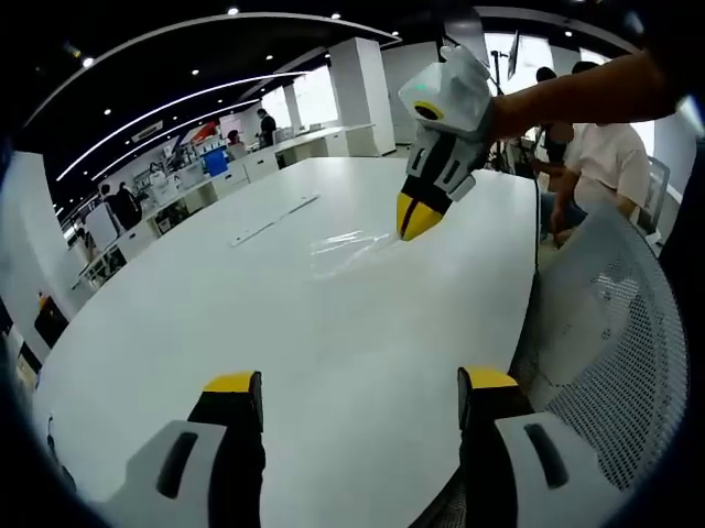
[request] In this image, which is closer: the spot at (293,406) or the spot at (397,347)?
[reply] The spot at (293,406)
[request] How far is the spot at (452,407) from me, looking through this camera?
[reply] 18 cm
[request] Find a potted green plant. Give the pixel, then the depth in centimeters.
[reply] I can't tell, because I don't see any potted green plant.
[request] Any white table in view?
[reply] Yes
